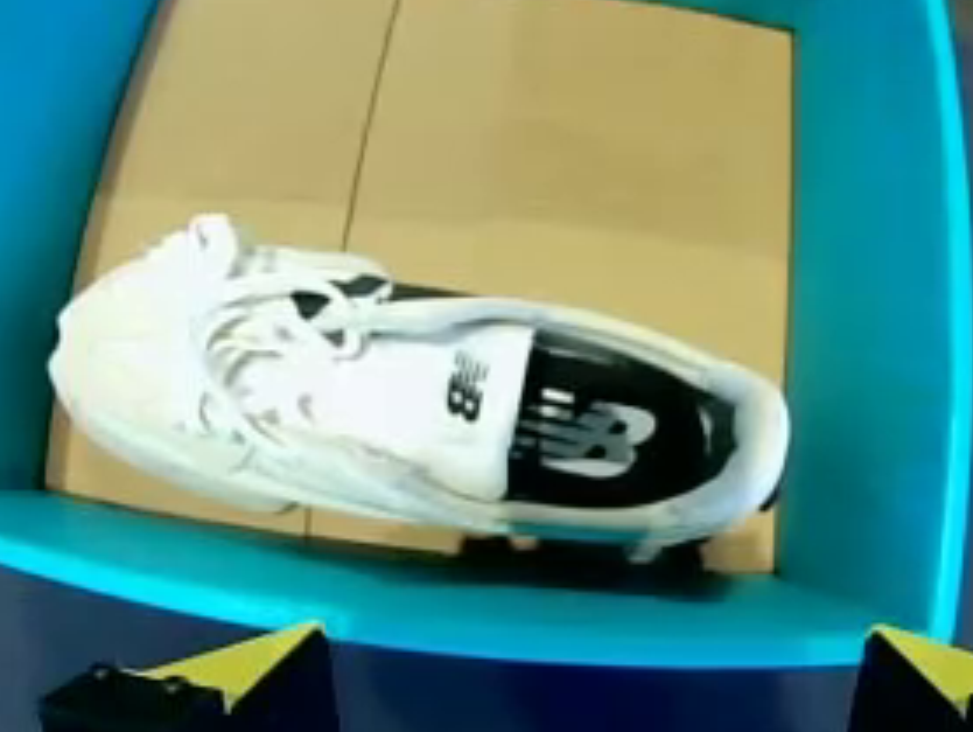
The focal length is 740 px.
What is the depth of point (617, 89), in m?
0.347
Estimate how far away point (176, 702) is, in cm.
6.5
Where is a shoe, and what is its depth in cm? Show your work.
Position in the image: (414, 404)
Edges: (389, 520), (447, 296)
Apparent size = sqrt((447 - 389)^2 + (520 - 296)^2) = 231 px
Physical size ≈ 7.1 cm
Depth = focal length * physical size / apparent size = 740 * 7.1 / 231 = 22.7 cm
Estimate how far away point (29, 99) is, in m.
0.234
